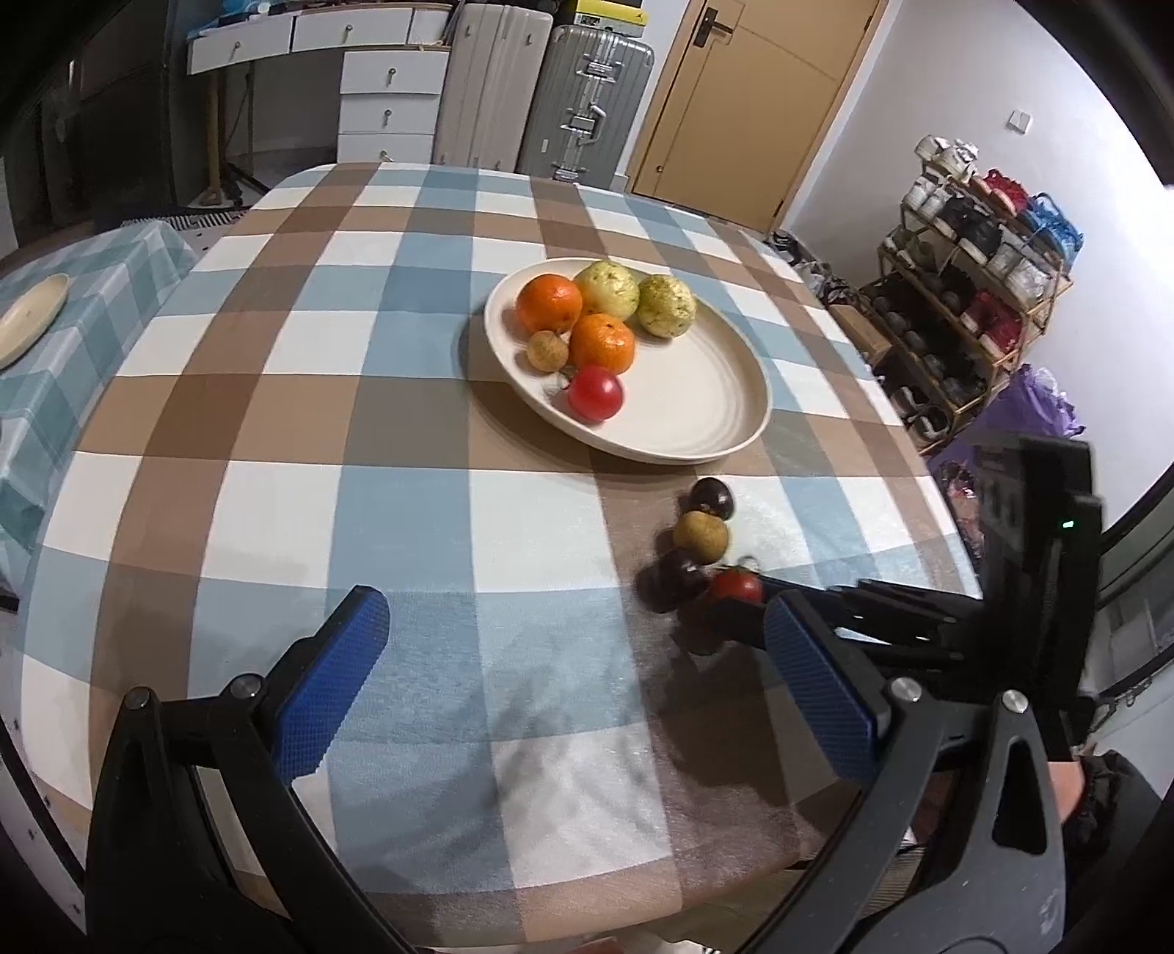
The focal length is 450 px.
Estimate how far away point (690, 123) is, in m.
1.979
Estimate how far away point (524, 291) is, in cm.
30.7
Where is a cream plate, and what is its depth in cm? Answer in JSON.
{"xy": [695, 392], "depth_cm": 34.3}
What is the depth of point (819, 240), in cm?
231.0
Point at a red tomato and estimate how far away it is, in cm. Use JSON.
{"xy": [596, 392], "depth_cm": 27.5}
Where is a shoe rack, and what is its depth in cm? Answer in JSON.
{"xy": [919, 369], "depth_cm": 136.5}
